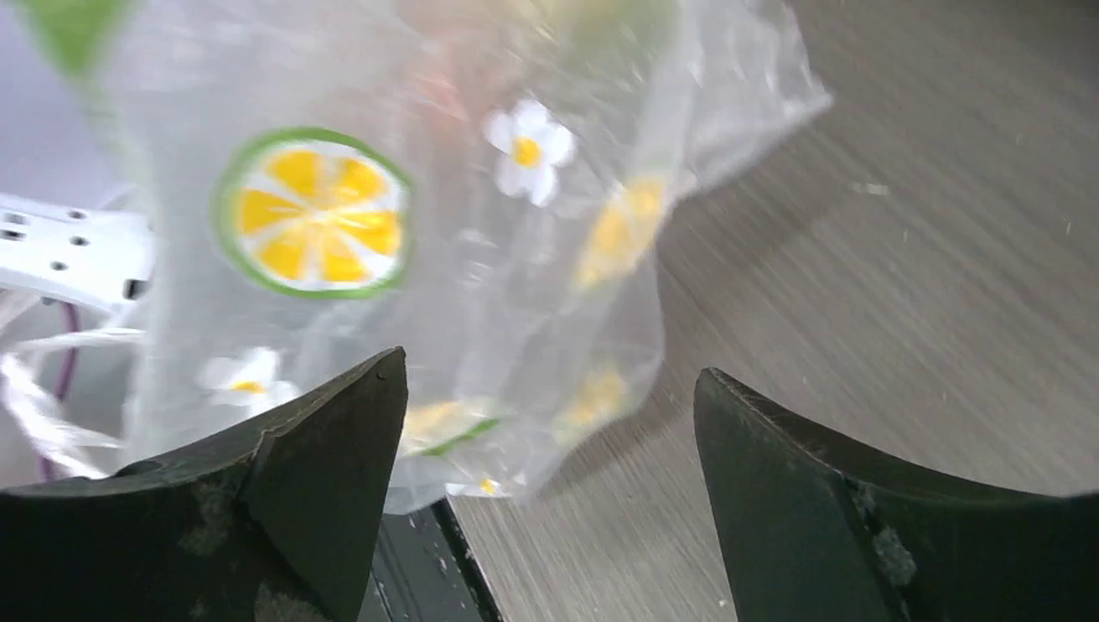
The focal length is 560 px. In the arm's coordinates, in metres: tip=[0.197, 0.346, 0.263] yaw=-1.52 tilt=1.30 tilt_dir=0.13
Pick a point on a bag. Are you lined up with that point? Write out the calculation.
Bag: pixel (417, 165)
Spot straight below the gripper: (658, 481)
Gap right in the image ≈ -0.046 m
Gap up in the image ≈ 0.080 m
Image right, in the arm's axes = (cos(yaw), sin(yaw)) = (cos(-1.52), sin(-1.52)) = (0.051, -0.999)
Image up, in the arm's axes = (-sin(yaw), cos(yaw)) = (0.999, 0.051)
Move = gap right × image right + gap up × image up = -0.046 × (0.051, -0.999) + 0.080 × (0.999, 0.051) = (0.078, 0.050) m
New position = tip + move = (0.197, 0.346) + (0.078, 0.050) = (0.275, 0.396) m
Length of the move = √(0.078² + 0.050²) = 0.093 m
Lined up (within 0.02 m)? 0.093 ≥ 0.02, so no
